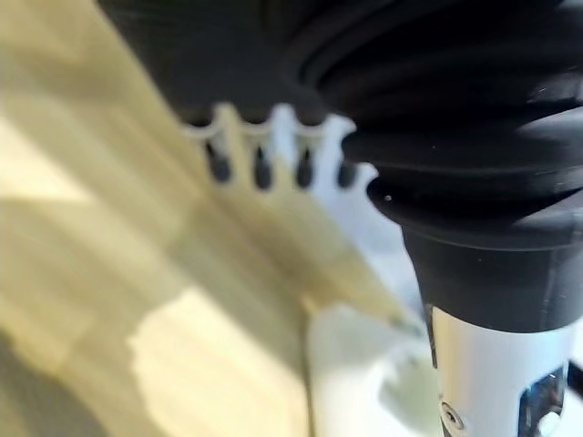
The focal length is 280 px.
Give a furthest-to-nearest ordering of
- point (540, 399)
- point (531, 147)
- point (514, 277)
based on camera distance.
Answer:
1. point (540, 399)
2. point (514, 277)
3. point (531, 147)

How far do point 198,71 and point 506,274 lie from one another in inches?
4.15

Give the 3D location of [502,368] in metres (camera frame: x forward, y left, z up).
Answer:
(0.095, -0.068, -0.044)

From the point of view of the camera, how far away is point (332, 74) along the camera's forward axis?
0.232 ft

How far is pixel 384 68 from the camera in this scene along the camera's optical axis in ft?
0.20

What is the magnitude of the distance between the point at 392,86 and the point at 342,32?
1.5cm

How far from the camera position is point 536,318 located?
0.08 metres

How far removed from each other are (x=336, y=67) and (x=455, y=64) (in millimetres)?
27

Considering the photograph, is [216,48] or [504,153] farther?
[216,48]

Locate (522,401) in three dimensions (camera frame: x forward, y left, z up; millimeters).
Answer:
(98, -78, -58)

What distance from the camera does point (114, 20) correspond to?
0.07m

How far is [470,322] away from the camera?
0.09 metres

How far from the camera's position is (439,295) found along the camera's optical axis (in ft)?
0.31

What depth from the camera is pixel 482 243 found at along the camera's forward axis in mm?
67

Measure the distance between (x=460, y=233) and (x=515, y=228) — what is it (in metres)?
0.01

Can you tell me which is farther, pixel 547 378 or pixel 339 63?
pixel 547 378

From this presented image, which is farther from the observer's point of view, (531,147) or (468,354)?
(468,354)

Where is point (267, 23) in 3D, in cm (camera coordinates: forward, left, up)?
(6.7, 0.7, 5.0)

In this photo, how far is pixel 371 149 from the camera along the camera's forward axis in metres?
0.07

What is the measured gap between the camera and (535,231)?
62mm

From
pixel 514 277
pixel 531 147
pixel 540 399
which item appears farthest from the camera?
pixel 540 399

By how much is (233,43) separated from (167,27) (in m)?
0.02
